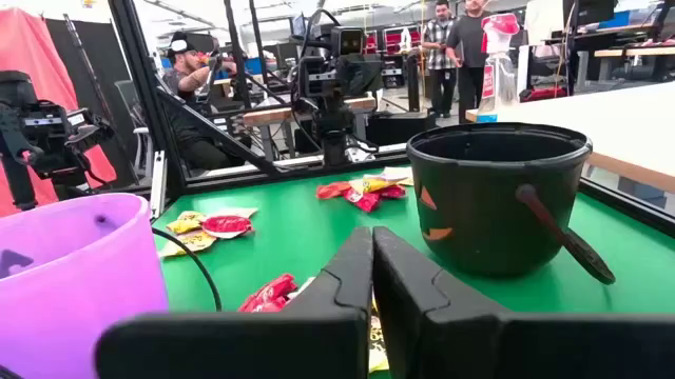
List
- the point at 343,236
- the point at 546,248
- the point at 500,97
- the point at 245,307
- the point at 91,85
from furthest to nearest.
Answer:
the point at 91,85
the point at 500,97
the point at 343,236
the point at 245,307
the point at 546,248

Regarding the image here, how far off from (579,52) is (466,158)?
4090 mm

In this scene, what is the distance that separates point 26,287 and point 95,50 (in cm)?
266.2

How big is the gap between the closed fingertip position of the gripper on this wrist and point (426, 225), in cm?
28.8

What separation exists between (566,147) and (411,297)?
395mm

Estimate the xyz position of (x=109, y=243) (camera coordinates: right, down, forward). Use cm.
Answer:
(-17.0, 4.2, 25.5)

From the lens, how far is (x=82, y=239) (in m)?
0.371

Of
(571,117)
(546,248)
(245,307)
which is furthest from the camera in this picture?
(571,117)

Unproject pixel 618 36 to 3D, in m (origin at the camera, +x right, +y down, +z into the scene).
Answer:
(2.729, -1.476, 3.310)

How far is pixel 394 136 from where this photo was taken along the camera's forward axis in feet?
8.335

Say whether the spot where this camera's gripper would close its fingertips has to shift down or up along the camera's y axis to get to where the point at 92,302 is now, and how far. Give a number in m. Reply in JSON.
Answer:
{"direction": "down", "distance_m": 0.067}

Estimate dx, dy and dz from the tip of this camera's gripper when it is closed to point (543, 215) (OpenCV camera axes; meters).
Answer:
(0.168, 0.005, 0.186)

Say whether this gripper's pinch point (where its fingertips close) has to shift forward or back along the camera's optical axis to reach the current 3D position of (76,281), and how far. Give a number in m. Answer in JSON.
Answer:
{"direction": "forward", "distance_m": 0.132}

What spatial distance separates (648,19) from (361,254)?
181.14 inches

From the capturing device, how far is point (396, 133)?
99.57 inches

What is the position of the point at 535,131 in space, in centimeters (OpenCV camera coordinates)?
(23.8, -6.9, 41.2)

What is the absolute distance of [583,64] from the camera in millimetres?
3544

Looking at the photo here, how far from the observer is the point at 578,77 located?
365.2 cm

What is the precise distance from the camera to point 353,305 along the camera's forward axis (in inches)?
2.39

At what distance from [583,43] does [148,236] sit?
4.394 m

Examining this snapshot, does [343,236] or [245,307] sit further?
[343,236]

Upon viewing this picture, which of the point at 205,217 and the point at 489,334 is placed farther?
the point at 205,217

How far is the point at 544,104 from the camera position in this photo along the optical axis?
105.1 centimetres

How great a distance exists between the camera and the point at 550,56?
3.790 meters

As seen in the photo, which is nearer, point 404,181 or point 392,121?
point 404,181

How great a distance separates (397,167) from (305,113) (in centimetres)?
22.3

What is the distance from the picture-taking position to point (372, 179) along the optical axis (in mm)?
597
